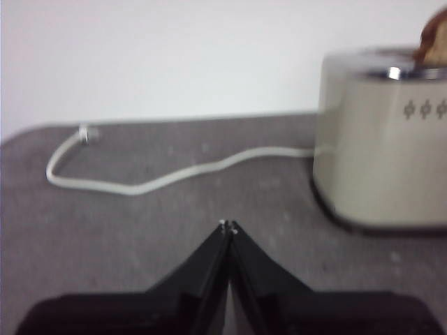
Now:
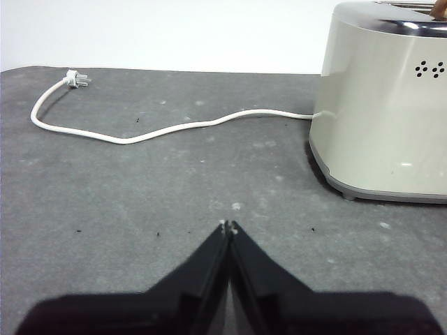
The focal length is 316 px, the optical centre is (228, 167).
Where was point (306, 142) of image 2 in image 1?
[311, 179]
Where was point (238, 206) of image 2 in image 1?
hidden
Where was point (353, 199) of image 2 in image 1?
[362, 233]
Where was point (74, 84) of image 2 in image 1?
[86, 139]
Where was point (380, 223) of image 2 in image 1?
[391, 257]
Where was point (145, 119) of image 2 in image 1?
[154, 167]
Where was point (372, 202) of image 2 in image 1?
[381, 235]
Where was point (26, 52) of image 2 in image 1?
[41, 112]
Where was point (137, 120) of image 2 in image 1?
[147, 168]
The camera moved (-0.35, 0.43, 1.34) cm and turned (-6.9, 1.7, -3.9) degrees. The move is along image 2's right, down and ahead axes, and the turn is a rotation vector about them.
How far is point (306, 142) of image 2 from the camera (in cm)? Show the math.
Match in image 1: (311, 179)
Lens distortion: small
With the camera's turn undone = (311, 179) rotated by (6.9, -1.7, 3.9) degrees = (301, 146)
Parallax in x = 301 - 306 = -5 px, too small to triangulate
Estimated depth ≈ 45.1 cm
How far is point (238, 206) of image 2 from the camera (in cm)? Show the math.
Match in image 1: hidden, so can't triangulate
Estimated depth ≈ 32.7 cm
